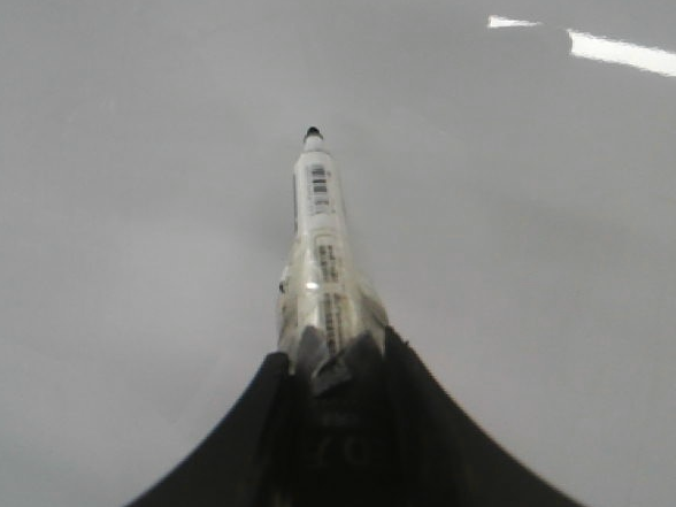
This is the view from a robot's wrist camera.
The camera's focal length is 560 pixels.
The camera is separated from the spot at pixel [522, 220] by 24.0 cm.
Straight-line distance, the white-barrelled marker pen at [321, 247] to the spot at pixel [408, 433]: 5.9 cm.
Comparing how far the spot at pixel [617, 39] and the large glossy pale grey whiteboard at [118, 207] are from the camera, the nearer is the spot at pixel [617, 39].
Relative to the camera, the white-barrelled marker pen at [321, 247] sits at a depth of 13.5 cm.
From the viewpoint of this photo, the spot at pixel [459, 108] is 23.3 cm away.
